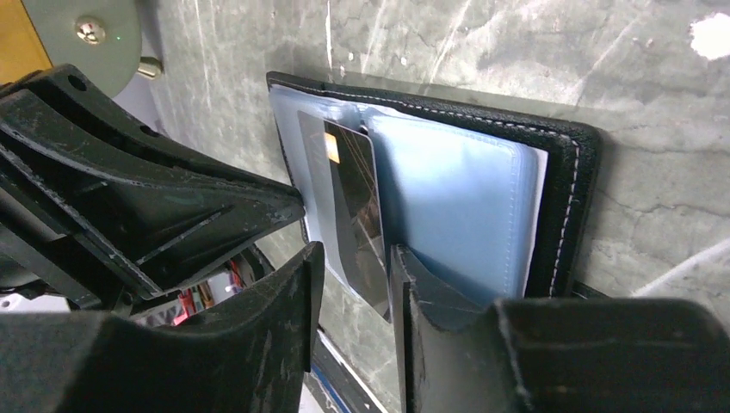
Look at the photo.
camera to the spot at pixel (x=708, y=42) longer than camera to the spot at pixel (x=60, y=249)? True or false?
False.
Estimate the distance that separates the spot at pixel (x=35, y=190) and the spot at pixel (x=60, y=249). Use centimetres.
2.9 centimetres.
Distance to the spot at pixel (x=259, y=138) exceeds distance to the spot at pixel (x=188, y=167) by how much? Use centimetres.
6.9 centimetres.
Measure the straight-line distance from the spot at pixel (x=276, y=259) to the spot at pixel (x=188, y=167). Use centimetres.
15.2 centimetres.
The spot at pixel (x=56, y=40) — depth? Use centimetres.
31.8 centimetres.
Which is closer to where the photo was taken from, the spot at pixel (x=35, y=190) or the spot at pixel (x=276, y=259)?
The spot at pixel (x=35, y=190).
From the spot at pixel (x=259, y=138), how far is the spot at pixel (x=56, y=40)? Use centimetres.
23.1 centimetres.
